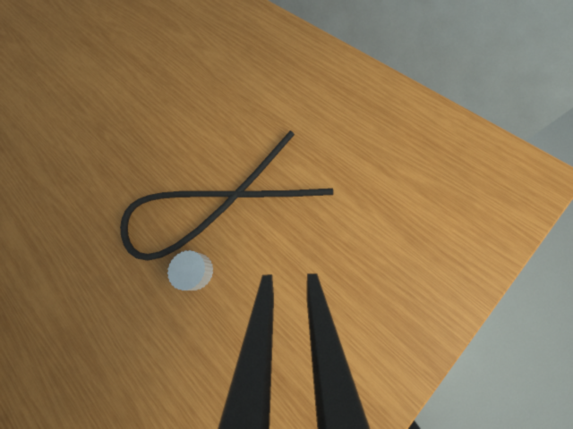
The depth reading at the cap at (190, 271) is 21.5 centimetres.
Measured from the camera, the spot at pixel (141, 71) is 31.6 centimetres away.
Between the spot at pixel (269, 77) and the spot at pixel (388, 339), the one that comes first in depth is the spot at pixel (388, 339).
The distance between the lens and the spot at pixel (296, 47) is 29.8 centimetres.
